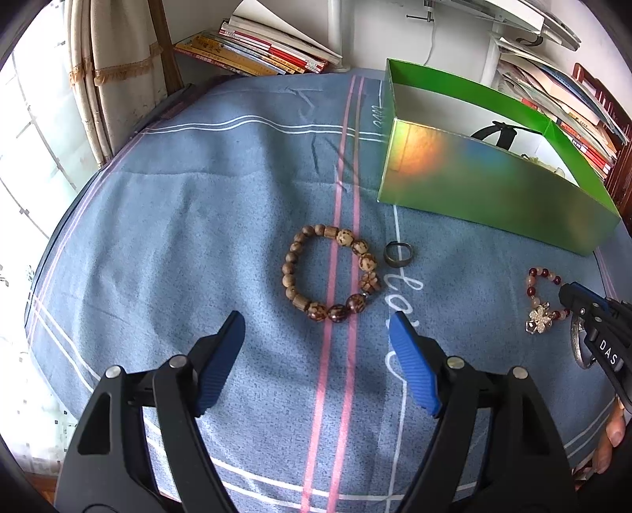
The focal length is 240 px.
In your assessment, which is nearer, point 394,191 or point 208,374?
point 208,374

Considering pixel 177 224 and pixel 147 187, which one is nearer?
pixel 177 224

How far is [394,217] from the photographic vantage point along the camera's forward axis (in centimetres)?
17.7

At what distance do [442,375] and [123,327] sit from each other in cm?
19.5

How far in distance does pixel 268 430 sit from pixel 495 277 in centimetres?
18.2

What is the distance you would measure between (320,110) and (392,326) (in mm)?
278

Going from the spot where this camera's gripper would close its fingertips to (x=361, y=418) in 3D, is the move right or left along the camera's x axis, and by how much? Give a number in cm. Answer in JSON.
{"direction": "right", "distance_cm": 2.4}

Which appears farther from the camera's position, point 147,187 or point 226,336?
point 147,187

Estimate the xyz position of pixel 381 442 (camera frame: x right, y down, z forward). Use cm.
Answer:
(3.5, 10.2, 9.5)

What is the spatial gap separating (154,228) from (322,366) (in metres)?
0.177

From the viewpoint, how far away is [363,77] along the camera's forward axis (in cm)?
33.9

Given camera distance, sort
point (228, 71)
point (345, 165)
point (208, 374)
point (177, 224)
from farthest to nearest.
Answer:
point (228, 71)
point (345, 165)
point (177, 224)
point (208, 374)

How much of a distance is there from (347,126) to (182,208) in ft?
0.643

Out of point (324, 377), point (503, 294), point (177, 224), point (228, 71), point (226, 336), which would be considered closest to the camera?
point (226, 336)

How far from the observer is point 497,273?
0.481 ft

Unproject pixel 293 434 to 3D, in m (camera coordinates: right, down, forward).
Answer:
(-0.012, 0.096, 0.100)

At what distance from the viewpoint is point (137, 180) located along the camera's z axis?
222 millimetres

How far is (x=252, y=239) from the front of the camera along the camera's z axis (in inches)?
6.59

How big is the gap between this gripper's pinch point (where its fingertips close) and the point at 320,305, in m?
0.006

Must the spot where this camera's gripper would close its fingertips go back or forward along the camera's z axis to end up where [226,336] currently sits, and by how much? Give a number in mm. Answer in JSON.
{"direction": "back", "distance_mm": 43}

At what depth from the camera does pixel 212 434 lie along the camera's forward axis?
9.7cm

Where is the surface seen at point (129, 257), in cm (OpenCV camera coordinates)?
(-16.0, 0.5, 16.4)

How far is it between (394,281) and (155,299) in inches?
6.48

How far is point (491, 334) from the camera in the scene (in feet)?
0.402

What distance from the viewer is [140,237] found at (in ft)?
0.575

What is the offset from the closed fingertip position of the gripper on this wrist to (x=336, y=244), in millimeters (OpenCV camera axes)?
(14, -39, 34)

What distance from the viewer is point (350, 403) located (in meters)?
0.107
